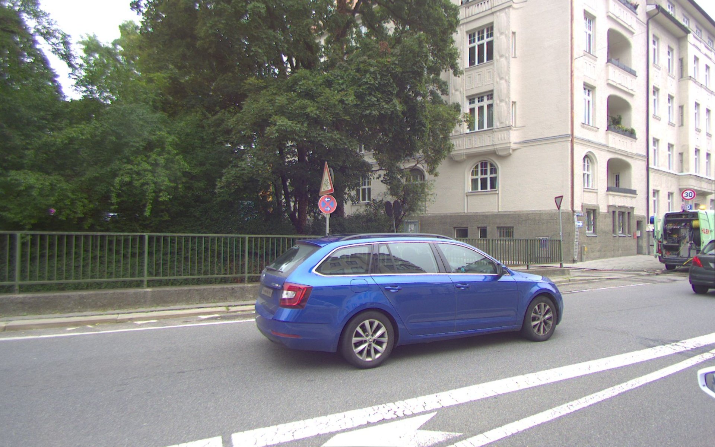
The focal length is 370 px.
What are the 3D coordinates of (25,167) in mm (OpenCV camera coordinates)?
(-9490, -1607, 10395)

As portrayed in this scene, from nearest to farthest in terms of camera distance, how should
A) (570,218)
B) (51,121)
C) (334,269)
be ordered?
1. (334,269)
2. (51,121)
3. (570,218)

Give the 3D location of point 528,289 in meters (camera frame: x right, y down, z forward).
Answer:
(2.34, 0.86, 5.12)

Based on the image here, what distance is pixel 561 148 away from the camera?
20.1 meters

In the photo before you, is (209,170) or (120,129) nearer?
(120,129)

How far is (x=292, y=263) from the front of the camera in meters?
3.91

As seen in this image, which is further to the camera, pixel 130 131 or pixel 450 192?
pixel 450 192

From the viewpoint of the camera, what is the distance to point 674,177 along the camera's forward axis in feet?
94.5

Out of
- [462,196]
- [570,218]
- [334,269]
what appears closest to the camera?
[334,269]

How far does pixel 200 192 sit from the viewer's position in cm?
1298

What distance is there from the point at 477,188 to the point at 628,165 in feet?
34.8

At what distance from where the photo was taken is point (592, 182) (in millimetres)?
21703

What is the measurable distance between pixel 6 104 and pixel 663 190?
121 ft

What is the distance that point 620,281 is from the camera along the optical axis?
11360 mm

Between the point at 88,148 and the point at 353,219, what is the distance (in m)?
11.0

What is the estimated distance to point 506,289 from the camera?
16.1 ft

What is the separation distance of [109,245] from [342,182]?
7.84 metres

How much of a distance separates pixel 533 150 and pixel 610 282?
39.0 ft

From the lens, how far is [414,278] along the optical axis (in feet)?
14.3

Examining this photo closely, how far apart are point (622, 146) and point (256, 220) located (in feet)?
76.5

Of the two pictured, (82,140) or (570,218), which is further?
(570,218)

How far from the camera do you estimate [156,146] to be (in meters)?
12.7

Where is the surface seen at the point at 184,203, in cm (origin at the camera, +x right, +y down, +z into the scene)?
(-612, -76, 1276)
